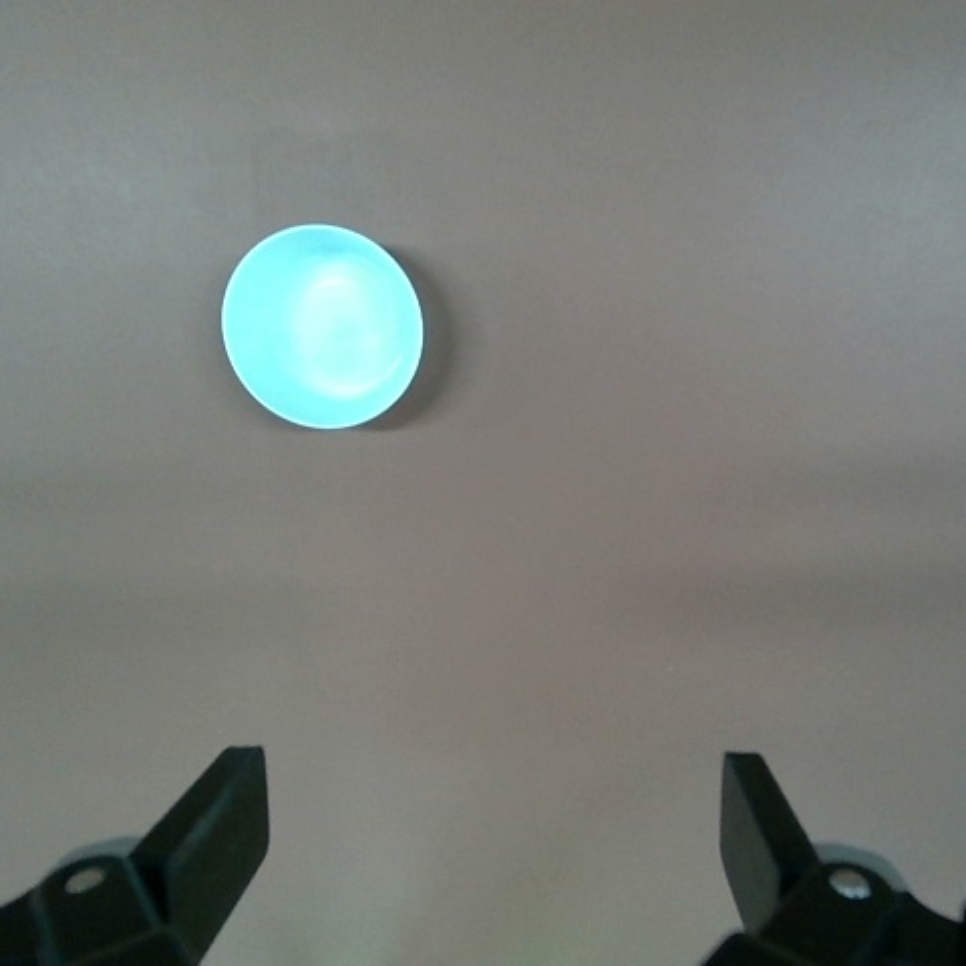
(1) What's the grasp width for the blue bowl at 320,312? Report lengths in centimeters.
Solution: 11.7
